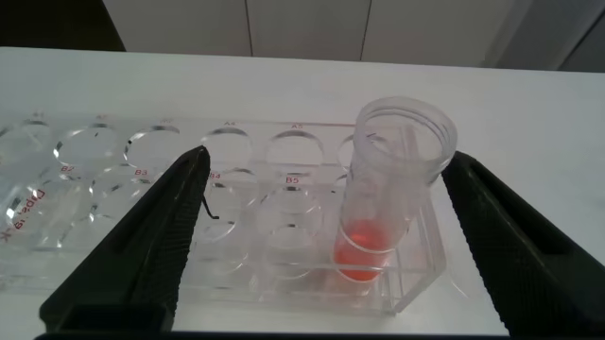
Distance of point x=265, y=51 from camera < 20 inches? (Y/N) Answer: N.
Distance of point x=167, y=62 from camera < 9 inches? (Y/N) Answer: N.
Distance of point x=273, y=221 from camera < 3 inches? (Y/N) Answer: N.
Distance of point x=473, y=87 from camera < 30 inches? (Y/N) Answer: Y.
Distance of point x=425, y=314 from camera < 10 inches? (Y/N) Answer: Y.
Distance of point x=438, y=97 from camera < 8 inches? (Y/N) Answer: N.
